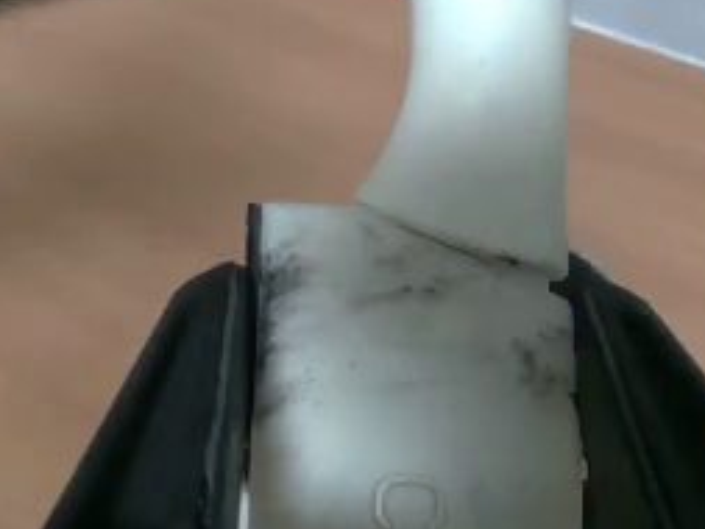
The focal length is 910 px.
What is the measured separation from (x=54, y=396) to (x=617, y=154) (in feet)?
1.283

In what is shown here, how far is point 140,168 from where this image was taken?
2.049 feet

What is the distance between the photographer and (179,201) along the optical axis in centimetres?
59.8

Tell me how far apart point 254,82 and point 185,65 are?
6.1cm

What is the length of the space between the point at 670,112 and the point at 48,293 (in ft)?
1.416

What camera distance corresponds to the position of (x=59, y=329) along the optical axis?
527 mm

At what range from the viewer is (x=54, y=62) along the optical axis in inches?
28.20

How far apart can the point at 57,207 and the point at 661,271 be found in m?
0.386

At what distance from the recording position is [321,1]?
76.0cm

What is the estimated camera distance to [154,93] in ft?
2.237

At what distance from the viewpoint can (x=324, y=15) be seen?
747 millimetres

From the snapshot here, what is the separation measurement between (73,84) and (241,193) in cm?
19.0

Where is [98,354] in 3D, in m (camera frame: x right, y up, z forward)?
(-0.145, -0.052, 0.513)

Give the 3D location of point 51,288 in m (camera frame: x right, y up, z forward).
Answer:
(-0.184, -0.015, 0.550)

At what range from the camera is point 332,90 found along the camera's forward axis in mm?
675

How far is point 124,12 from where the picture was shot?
76.2 cm

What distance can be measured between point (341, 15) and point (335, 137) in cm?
15.7

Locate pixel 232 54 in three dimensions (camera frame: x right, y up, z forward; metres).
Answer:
(-0.093, 0.163, 0.712)
